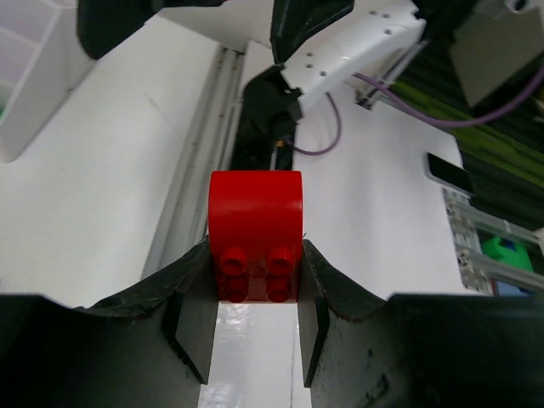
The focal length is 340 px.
Prompt: which of the point at x=126, y=90 and the point at x=12, y=292 does the camera see from farther away
Use a full sentence.
Response: Of the point at x=126, y=90 and the point at x=12, y=292, the more distant from the viewpoint is the point at x=126, y=90.

Prompt: Any idea how far the point at x=450, y=79 is from the point at x=126, y=90? Use a full sentence.
Response: Taking depth into account, the point at x=450, y=79 and the point at x=126, y=90 are 11.8 feet apart.

Prompt: From the camera's point of view, is the point at x=492, y=82 more than 20 feet away?
Response: no

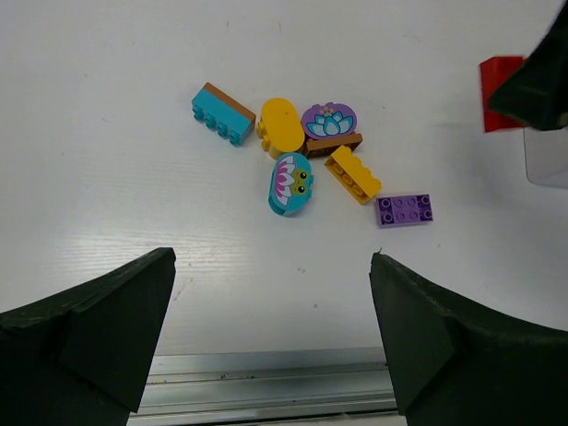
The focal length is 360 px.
Prompt: which of the point at x=89, y=227 and the point at x=237, y=22 does the camera see from farther away
Use a full sentence.
Response: Of the point at x=89, y=227 and the point at x=237, y=22, the more distant from the viewpoint is the point at x=237, y=22.

Prompt: Any idea how far the point at x=446, y=210 is from the point at x=237, y=22? Use a full sentence.
Response: Taking depth into account, the point at x=446, y=210 and the point at x=237, y=22 are 1.1 feet apart.

Prompt: From the camera's point of view, is the point at x=135, y=185 more than 3 feet away?
Response: no

